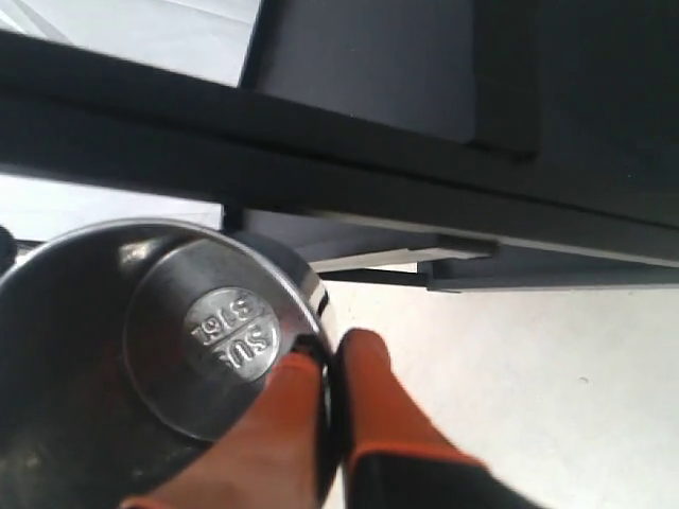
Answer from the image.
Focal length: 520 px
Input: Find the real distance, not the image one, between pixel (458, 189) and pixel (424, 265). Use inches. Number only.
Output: 10.5
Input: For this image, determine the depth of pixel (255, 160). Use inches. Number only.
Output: 4.3
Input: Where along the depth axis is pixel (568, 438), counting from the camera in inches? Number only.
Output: 11.5
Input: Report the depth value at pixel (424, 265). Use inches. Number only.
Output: 15.5
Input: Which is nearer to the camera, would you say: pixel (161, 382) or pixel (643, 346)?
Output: pixel (161, 382)
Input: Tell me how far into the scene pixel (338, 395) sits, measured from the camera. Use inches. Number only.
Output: 4.1
